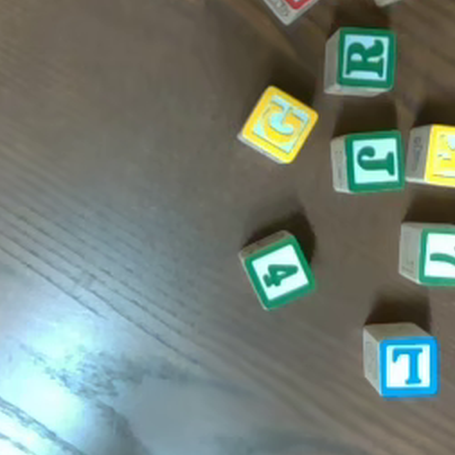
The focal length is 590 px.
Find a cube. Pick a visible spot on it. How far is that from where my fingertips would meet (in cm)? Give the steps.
Where the fingertips would meet: pixel (198, 393), depth ≈ 9.5 cm
Cube: pixel (281, 121), depth ≈ 30.0 cm
Ahead = object depth − fingertip depth = 30.0 − 9.5 = 20.5 cm
Right of the fingertips ≈ 4.1 cm
Down from the fingertips ≈ -6.7 cm
Total distance = √(ahead² + right² + down²) = √(20.5² + 4.1² + (-6.7)²) = 22.0 cm
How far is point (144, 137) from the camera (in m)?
0.328
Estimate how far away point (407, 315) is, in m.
0.333
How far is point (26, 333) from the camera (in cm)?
33.0
